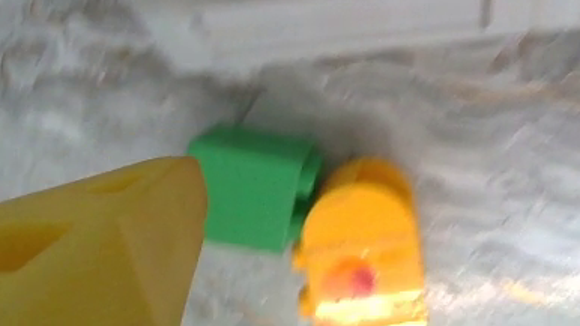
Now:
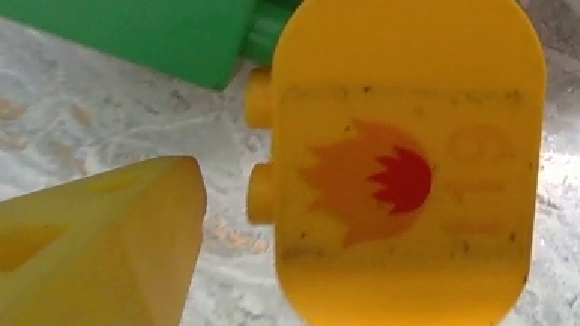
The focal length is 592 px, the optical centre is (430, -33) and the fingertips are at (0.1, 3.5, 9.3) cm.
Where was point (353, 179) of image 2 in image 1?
[343, 283]
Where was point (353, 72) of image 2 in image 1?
[335, 237]
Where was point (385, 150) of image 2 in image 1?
[354, 268]
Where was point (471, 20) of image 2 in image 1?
[379, 206]
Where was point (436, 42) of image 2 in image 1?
[366, 219]
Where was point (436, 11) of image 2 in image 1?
[364, 205]
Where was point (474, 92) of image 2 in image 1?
[386, 236]
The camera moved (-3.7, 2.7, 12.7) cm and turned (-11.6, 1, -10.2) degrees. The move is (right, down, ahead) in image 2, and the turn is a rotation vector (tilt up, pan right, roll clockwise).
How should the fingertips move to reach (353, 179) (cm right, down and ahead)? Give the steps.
Same point in image 1: (343, 283)
Lens distortion: too large to triangulate
Depth by eye: about 8.4 cm
Right of the camera = (x - centre x) * depth / focal length = (353 - 430) * 8.4 / 592 = -1.1 cm
Down from the camera = (y - centre y) * depth / focal length = (179 - (-33)) * 8.4 / 592 = 3.0 cm
From the fingertips = (right, down, depth) - fingertips = (-1.1, 3.0, 8.4) - (0.1, 3.5, 9.3) = (-1.2, -0.5, -0.9) cm
Between the fingers? yes
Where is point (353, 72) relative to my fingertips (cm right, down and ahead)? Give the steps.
Same point in image 1: (335, 237)
Lens distortion: too large to triangulate
Depth by eye: about 8.1 cm
Right of the camera = (x - centre x) * depth / focal length = (353 - 430) * 8.1 / 592 = -1.1 cm
Down from the camera = (y - centre y) * depth / focal length = (72 - (-33)) * 8.1 / 592 = 1.4 cm
From the fingertips = (right, down, depth) - fingertips = (-1.1, 1.4, 8.1) - (0.1, 3.5, 9.3) = (-1.2, -2.1, -1.2) cm
Between the fingers? no
